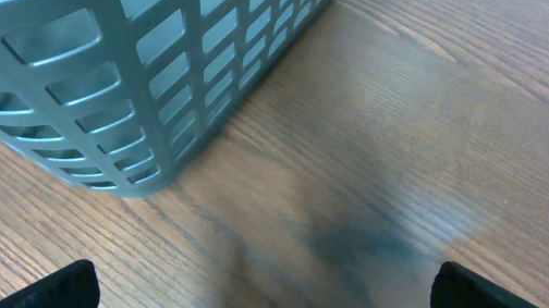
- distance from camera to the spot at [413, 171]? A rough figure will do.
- Around 27 cm
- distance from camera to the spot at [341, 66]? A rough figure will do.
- Around 31 cm
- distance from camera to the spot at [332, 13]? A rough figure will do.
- Around 35 cm
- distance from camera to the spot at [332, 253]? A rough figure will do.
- Around 24 cm
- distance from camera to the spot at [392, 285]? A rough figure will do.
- Around 23 cm
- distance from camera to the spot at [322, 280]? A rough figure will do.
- Around 23 cm
